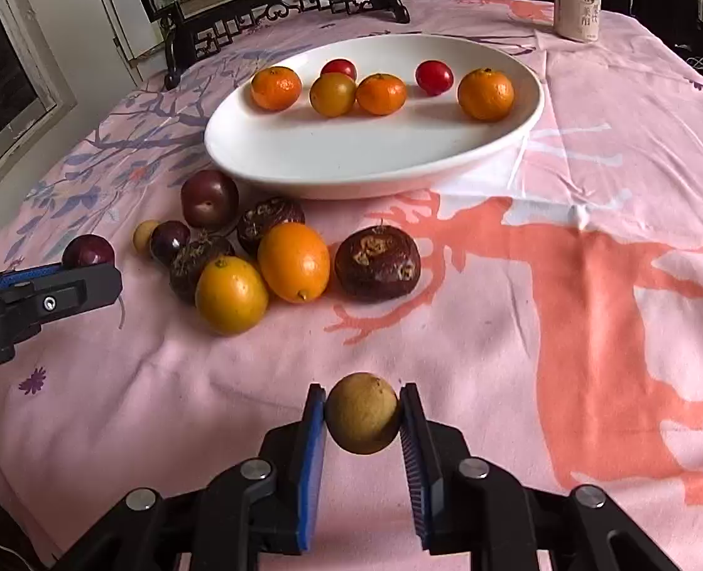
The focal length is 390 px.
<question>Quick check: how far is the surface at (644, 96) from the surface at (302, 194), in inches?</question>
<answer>The distance is about 13.2 in.</answer>
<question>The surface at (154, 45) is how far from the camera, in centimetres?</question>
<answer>Depth: 123.1 cm.</answer>
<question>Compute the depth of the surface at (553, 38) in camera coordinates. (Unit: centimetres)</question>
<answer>Somewhere near 37.0 cm.</answer>
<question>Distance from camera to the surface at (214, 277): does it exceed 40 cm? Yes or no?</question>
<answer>No.</answer>
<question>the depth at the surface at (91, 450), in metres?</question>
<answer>0.154 m.</answer>
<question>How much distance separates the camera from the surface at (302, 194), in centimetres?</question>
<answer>The camera is 20.8 cm from the surface at (302, 194).</answer>
